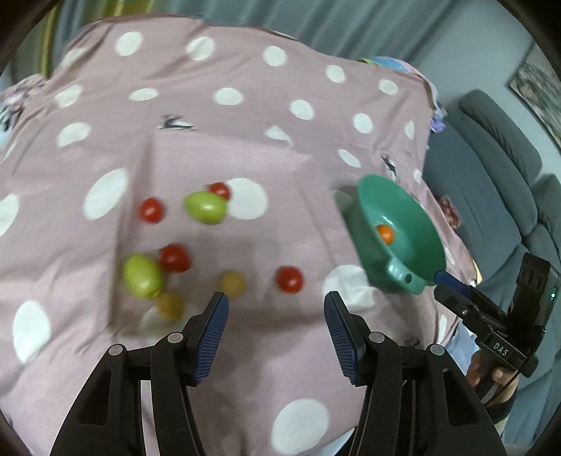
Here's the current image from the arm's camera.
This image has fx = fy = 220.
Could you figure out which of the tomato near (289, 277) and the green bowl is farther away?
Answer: green bowl
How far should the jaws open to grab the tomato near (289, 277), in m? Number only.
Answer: 0.030
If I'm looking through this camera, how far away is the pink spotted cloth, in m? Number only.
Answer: 0.327
